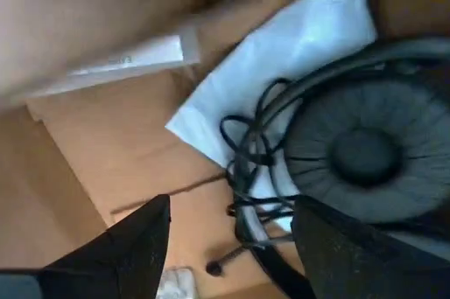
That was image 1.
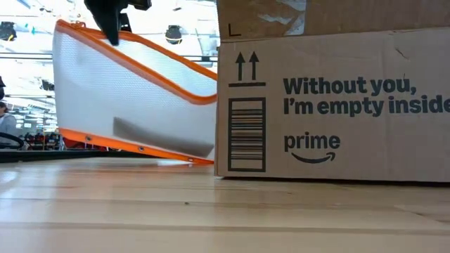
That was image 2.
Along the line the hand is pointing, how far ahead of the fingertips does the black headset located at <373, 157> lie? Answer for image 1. 81 mm
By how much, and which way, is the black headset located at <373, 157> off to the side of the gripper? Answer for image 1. 101 mm right
